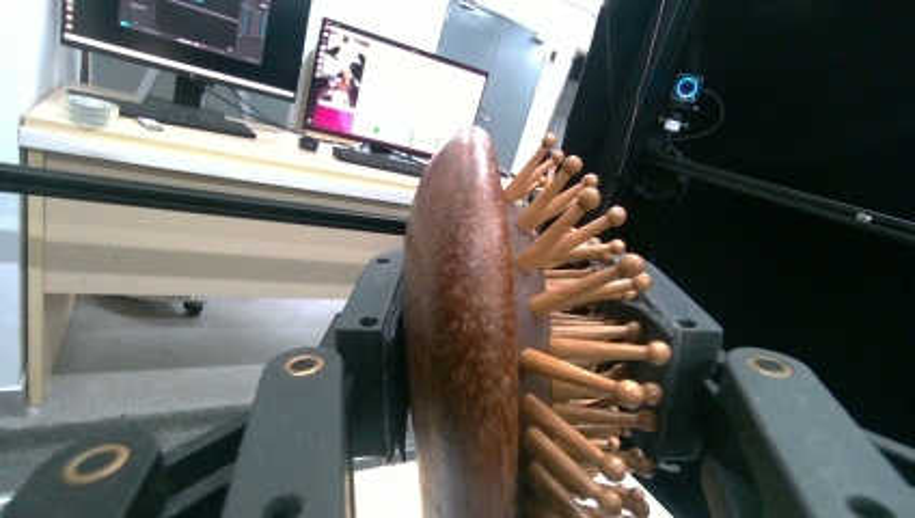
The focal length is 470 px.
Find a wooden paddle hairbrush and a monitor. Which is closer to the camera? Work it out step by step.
Wooden paddle hairbrush: at (499, 430), depth ~ 7.0 cm
Monitor: at (395, 96), depth ~ 163.4 cm
Comparison: 7.0 < 163.4
Closer to the camera: wooden paddle hairbrush
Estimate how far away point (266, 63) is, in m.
1.451
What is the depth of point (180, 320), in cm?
168.1
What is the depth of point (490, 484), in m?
0.071
